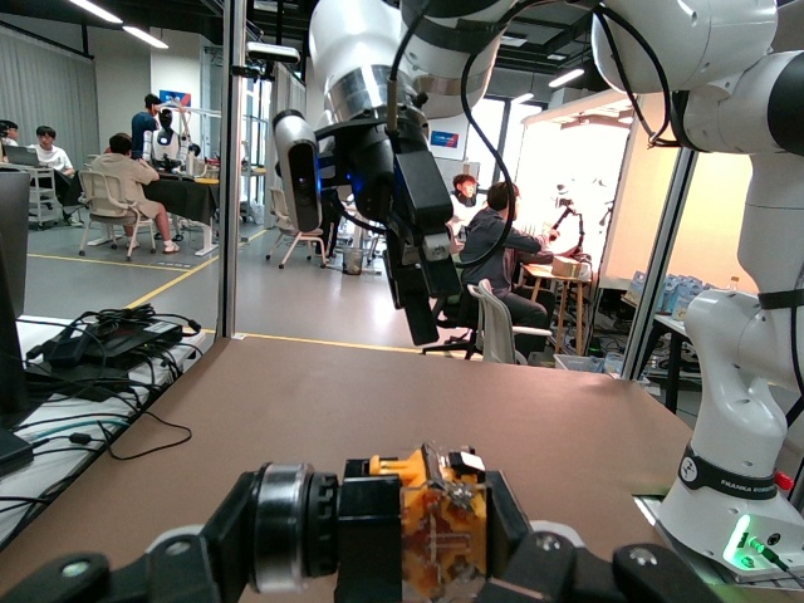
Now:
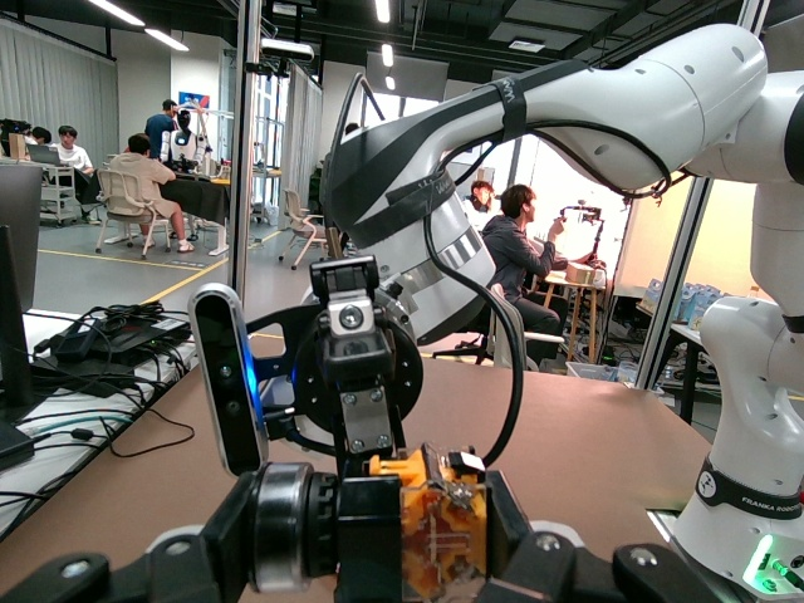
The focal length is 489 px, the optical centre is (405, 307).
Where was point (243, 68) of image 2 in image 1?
[229, 71]
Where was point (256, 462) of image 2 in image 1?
moved
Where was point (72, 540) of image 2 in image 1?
[73, 542]
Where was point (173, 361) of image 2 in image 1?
[167, 363]
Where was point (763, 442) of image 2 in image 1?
[740, 428]
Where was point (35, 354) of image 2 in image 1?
[28, 360]
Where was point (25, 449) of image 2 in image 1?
[24, 454]
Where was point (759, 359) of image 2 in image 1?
[733, 347]
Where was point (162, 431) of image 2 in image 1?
[159, 433]
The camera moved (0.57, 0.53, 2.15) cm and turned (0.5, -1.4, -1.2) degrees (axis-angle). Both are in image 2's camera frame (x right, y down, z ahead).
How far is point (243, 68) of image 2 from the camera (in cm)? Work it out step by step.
Match in image 1: (229, 71)
Lens distortion: small
With the camera's turn undone = (229, 71) rotated by (-0.5, 1.4, 1.2) degrees = (248, 75)
Shift in y = 75 - 68 = 7 px, too small to triangulate
Estimated depth ≈ 116.7 cm
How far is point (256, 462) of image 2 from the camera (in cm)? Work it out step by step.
Match in image 1: it moved, so can't triangulate
Estimated depth ≈ 25.9 cm
